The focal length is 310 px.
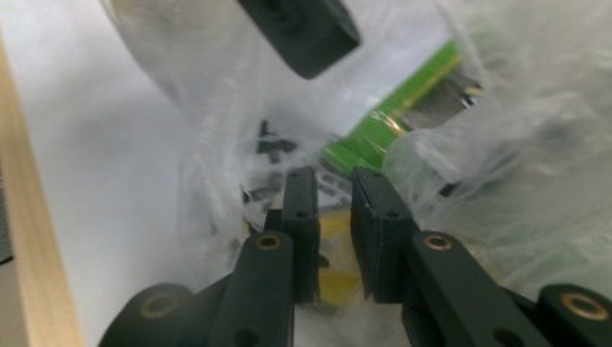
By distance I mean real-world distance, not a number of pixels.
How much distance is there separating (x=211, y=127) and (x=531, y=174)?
0.14m

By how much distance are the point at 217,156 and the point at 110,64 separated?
14.2cm

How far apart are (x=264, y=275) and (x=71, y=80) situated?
0.802 feet

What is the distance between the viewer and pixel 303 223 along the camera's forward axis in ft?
0.24

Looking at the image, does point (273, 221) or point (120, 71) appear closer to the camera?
point (273, 221)

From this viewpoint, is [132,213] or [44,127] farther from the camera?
[44,127]

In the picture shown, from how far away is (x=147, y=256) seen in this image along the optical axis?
0.15m

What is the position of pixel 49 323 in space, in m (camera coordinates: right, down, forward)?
(-0.117, 0.068, 0.142)

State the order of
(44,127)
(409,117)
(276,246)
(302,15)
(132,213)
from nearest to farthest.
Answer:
1. (276,246)
2. (302,15)
3. (409,117)
4. (132,213)
5. (44,127)

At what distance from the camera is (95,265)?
5.91 inches

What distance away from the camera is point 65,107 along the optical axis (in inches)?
8.22

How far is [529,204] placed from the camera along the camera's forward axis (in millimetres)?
98

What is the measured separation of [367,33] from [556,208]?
135 millimetres

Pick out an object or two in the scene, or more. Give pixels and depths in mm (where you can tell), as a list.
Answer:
- green seaweed packet (390, 123): 121 mm
- clear plastic bag (520, 166)

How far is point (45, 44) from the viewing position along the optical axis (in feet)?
0.82

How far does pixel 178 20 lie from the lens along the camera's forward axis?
0.20 meters

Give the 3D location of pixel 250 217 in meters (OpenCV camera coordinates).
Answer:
(-0.021, 0.017, 0.120)

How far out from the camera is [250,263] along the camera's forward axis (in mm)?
61
